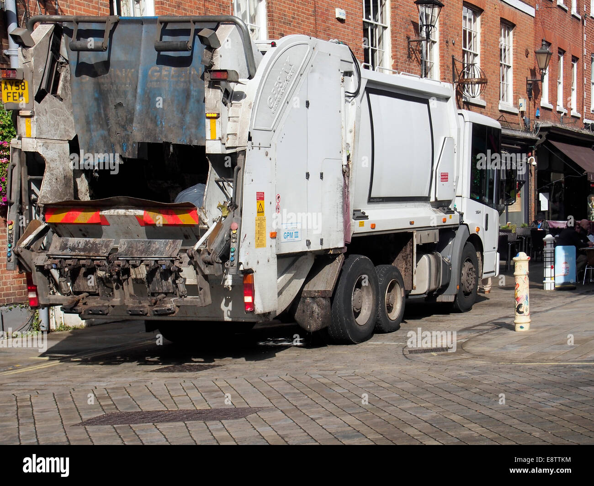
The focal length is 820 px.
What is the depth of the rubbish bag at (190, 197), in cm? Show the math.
Edge pixels: (175, 198), (203, 198)
Real size ≈ 29.4 cm
Size in the image = 203 − 175 = 28 px
Distance = focal length × real size ÷ size in the image = 820 × 29.4 ÷ 28 = 861.0 cm
